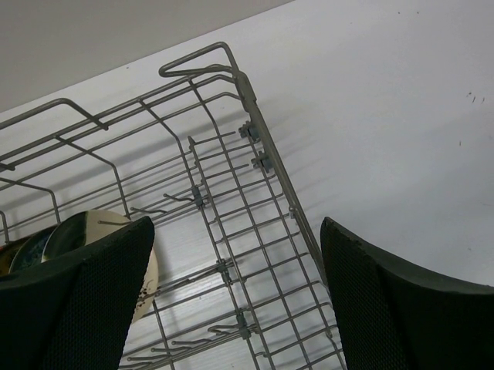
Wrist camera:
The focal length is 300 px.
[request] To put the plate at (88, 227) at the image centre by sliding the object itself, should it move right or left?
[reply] right
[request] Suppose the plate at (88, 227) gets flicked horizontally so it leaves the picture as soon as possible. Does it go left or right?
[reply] left
